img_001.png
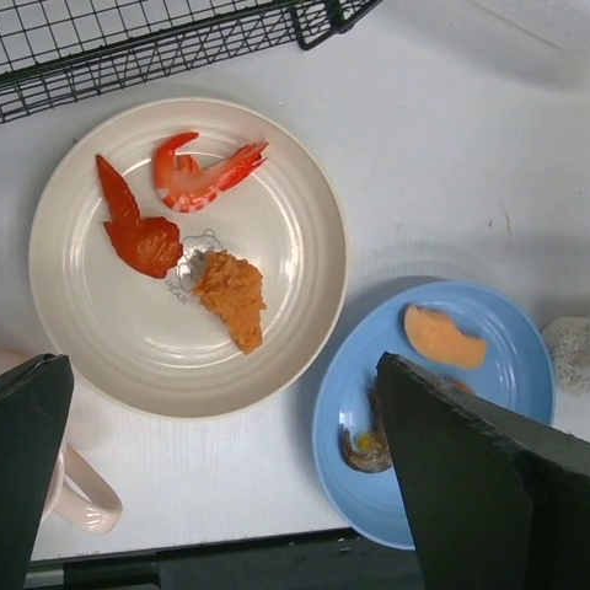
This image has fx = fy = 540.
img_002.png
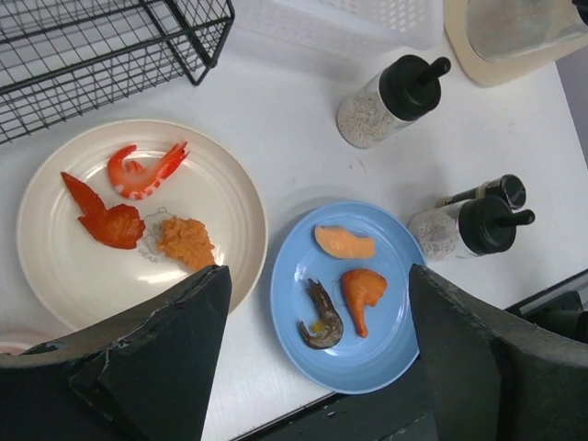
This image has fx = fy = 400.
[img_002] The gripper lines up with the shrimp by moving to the left.
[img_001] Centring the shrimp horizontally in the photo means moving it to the right.
